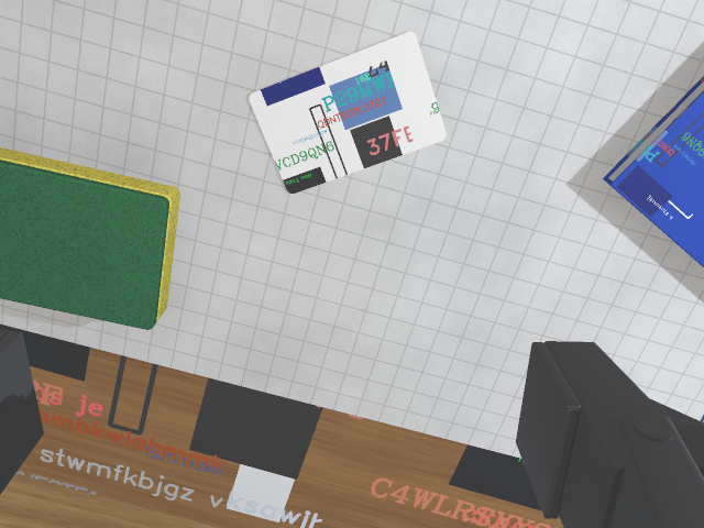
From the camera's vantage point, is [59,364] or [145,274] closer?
[145,274]

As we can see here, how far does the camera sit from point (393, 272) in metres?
0.33

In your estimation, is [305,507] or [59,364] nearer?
[59,364]

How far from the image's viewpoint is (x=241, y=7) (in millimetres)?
282

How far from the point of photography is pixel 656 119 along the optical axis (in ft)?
0.96

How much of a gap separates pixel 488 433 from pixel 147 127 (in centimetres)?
26.1

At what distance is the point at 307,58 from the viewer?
11.39 inches

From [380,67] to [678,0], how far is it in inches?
5.42

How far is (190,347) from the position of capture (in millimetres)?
352

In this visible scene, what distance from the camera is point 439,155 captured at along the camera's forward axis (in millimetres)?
304

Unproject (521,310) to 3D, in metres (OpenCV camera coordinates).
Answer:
(0.094, 0.026, 0.335)

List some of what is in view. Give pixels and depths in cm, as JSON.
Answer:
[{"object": "card", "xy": [350, 113], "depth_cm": 29.7}, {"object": "sponge", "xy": [85, 240], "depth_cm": 30.2}]

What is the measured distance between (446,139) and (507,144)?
0.03 metres

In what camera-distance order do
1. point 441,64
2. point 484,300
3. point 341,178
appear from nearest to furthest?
point 441,64
point 341,178
point 484,300

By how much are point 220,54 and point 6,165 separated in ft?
0.38

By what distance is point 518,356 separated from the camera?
0.35 m

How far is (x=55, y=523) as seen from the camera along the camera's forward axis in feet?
2.04

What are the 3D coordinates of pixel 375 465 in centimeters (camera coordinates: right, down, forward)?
(1.5, 12.7, 38.0)
